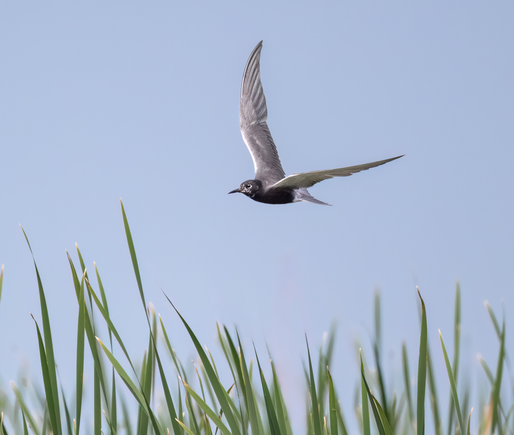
Find the distance between the green grass blade at pixel (89,326) and the camera. Report lengths in m. Reply in plain English.
=> In camera coordinates, the green grass blade at pixel (89,326) has a depth of 1.53 meters.
what depth is the point at (48,373) at
Report lengths in m. Reply in plain English.
=> The camera depth at the point at (48,373) is 1.51 meters.
Compute the norm of the vector from the point at (48,373) to the green grass blade at pixel (89,326). Report lengths in m. Reply in plain English.
=> A straight line from the point at (48,373) to the green grass blade at pixel (89,326) would be 0.13 meters long.
